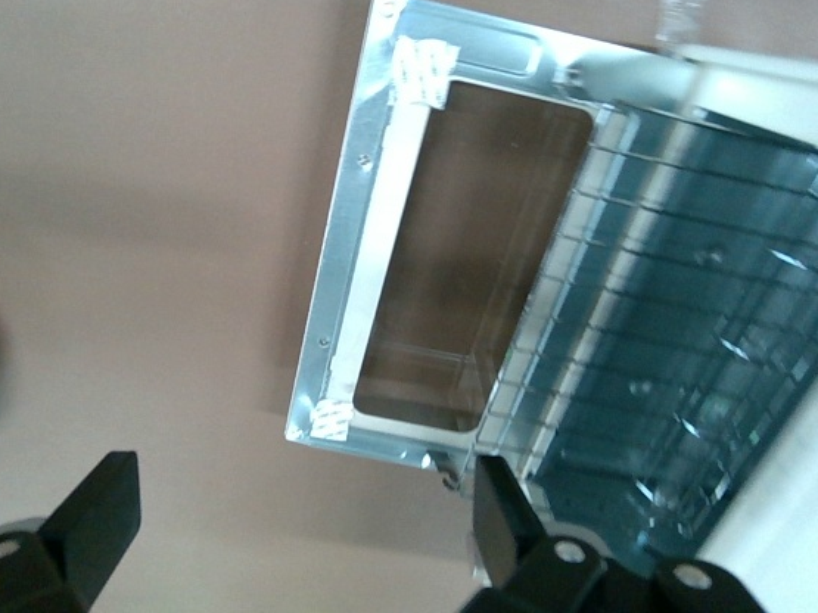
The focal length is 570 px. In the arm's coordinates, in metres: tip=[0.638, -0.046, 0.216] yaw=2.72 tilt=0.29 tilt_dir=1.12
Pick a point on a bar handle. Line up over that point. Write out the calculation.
Bar handle: pixel (386, 221)
Where the gripper would land: (338, 218)
Offset right in the image ≈ 0.028 m
Offset up in the image ≈ -0.003 m
Image right, in the arm's axes = (cos(yaw), sin(yaw)) = (cos(2.72), sin(2.72)) = (-0.912, 0.409)
Image up, in the arm's axes = (-sin(yaw), cos(yaw)) = (-0.409, -0.912)
Move = offset right · image right + offset up · image up = 0.028 · (-0.912, 0.409) + (-0.003) · (-0.409, -0.912) = (-0.024, 0.014) m
Target = tip + move = (0.638, -0.046) + (-0.024, 0.014) = (0.614, -0.032) m
Length of the move = √((-0.024)² + 0.014²) = 0.028 m
Lined up to begin with (within 0.02 m)? 0.028 ≥ 0.02, so no
